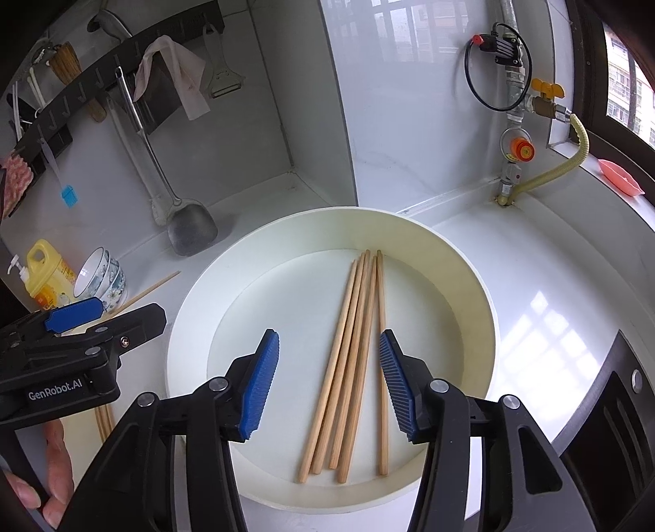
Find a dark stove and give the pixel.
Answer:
(614, 430)

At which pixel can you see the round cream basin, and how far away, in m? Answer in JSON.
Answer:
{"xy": [184, 327], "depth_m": 0.226}

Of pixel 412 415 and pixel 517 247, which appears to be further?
pixel 517 247

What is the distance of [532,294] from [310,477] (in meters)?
0.323

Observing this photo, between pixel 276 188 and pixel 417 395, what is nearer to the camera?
pixel 417 395

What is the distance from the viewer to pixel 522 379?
188mm

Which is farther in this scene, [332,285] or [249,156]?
[249,156]

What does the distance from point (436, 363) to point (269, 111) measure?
1.604 feet

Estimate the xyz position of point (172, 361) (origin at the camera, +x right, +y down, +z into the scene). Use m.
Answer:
(-0.145, 0.077, 0.193)

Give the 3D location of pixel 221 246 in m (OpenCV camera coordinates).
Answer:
(-0.196, -0.061, 0.427)

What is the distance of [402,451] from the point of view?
0.528 ft

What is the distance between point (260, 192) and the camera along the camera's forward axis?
0.490m

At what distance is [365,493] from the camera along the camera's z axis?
12.0cm

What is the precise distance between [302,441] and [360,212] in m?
0.241

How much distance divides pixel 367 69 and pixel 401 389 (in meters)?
0.266

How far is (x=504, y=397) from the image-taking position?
0.064 m

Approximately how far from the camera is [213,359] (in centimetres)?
24.7

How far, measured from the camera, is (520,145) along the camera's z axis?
0.774 feet

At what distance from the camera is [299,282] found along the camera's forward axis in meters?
0.297
